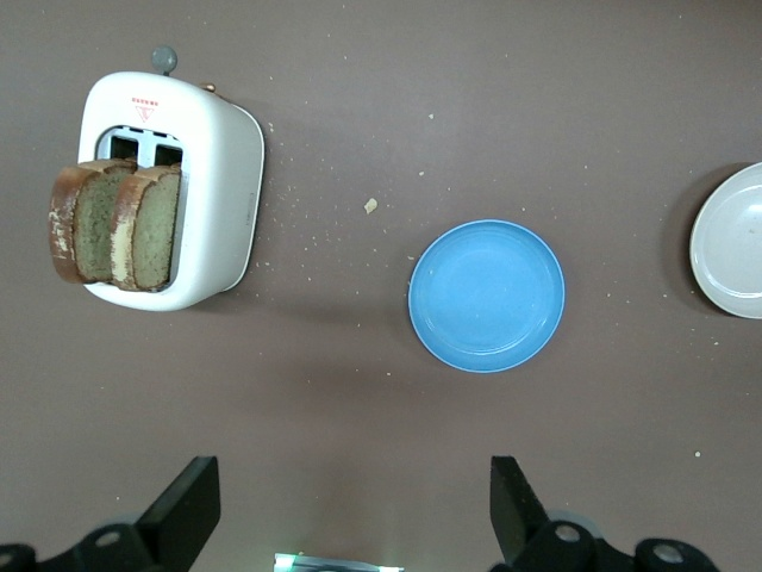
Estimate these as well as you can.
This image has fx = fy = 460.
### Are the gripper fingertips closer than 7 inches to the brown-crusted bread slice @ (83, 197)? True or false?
False

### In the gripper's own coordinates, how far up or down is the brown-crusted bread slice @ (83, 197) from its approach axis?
Up 4.7 inches

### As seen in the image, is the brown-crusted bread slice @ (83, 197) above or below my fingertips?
Above

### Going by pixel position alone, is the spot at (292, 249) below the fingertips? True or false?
False

